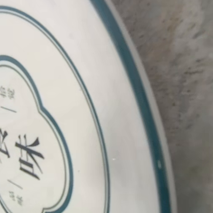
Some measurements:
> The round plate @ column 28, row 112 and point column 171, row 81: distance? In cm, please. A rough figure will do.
7 cm.
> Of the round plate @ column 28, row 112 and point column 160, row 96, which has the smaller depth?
Point column 160, row 96.
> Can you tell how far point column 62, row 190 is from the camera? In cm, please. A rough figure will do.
13 cm.
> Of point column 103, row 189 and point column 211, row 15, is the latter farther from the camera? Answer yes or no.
No.
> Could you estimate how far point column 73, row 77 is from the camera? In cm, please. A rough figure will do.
11 cm.
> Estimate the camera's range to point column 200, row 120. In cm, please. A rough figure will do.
9 cm.
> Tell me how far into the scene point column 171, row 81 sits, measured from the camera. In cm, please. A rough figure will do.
9 cm.
